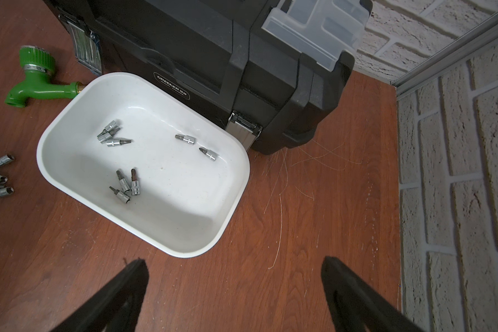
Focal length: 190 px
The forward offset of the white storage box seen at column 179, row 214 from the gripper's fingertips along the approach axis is 16 cm.
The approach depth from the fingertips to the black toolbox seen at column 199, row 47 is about 16 cm.
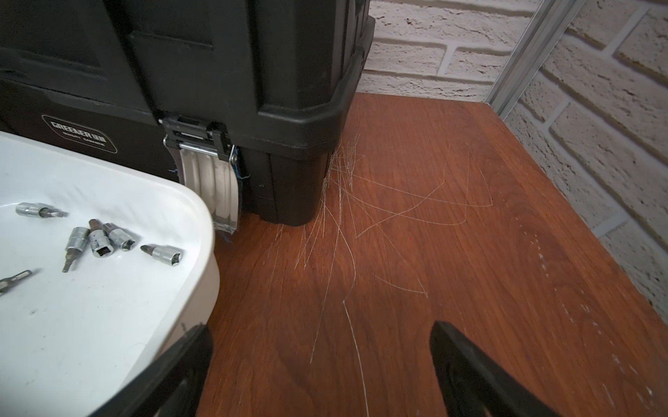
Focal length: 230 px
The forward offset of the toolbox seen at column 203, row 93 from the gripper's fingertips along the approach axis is 7 cm.
